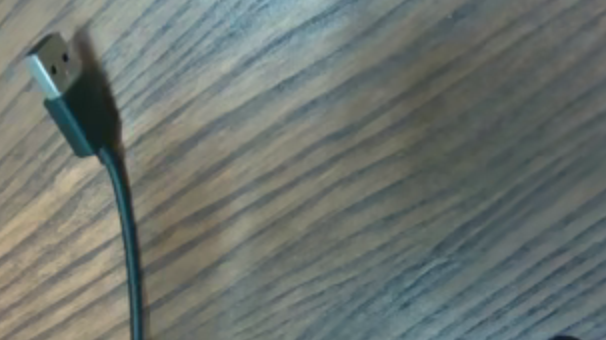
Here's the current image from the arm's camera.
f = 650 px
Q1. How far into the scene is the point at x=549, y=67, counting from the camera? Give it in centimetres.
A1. Roughly 15.4 centimetres from the viewpoint.

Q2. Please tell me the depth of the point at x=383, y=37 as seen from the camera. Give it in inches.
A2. Approximately 6.2 inches.

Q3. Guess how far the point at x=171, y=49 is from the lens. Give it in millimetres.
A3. The depth is 164 millimetres.

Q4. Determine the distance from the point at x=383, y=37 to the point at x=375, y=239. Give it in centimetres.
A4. Straight line: 5.1 centimetres.

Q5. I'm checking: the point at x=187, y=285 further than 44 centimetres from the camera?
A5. No

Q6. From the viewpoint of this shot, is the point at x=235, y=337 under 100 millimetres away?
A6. No

